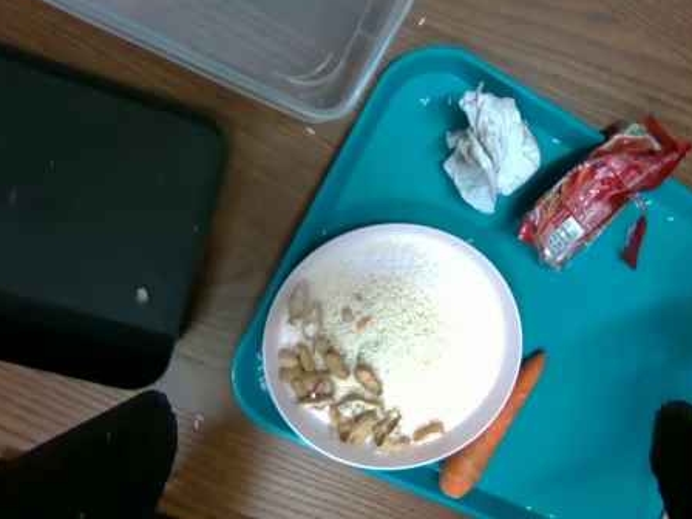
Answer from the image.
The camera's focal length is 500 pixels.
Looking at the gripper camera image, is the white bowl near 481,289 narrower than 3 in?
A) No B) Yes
A
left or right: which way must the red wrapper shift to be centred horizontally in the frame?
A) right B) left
B
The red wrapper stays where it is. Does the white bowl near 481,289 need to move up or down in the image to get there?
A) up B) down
A
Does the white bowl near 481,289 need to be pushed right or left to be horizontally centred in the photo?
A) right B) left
B
